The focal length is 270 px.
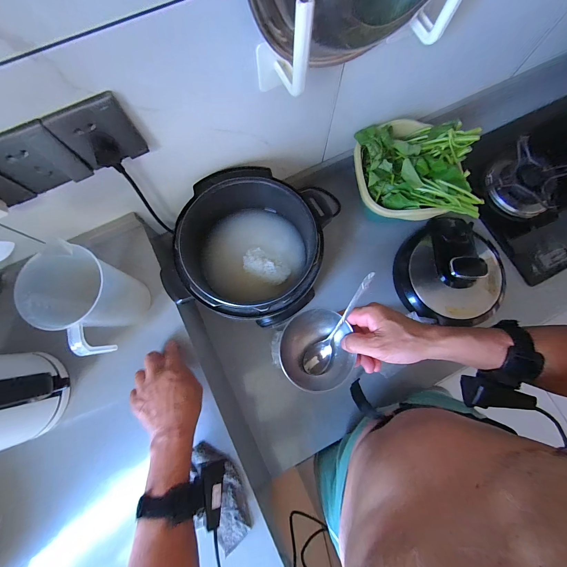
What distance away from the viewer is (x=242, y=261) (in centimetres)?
55.4

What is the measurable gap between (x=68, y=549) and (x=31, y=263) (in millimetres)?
806

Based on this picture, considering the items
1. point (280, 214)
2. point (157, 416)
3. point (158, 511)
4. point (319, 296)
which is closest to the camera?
point (158, 511)

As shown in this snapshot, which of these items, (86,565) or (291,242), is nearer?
(291,242)

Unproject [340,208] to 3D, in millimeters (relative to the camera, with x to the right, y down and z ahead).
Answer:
(148, -196, 689)

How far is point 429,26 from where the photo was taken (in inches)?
15.58

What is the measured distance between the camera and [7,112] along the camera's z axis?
0.362 meters

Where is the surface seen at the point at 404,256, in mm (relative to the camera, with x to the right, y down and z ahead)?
(310, -69, 678)

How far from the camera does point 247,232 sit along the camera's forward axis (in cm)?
54.9

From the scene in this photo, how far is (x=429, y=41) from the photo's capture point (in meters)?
0.407

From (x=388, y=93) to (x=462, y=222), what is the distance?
391 millimetres

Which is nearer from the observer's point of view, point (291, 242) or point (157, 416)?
point (157, 416)

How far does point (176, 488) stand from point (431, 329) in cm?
37.6

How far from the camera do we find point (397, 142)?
619mm

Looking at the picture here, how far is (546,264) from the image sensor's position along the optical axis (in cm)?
72.5

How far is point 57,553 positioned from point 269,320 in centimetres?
84.9

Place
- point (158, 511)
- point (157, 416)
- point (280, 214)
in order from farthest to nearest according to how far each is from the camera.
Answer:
point (280, 214) > point (157, 416) > point (158, 511)

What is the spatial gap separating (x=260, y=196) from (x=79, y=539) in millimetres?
996

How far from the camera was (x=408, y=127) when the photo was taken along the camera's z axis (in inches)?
26.48

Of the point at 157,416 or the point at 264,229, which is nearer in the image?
the point at 157,416

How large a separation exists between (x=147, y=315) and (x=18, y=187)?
0.257m

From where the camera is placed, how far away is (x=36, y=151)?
1.097 ft

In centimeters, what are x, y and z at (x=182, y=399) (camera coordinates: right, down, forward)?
(-14.9, 17.0, 39.1)
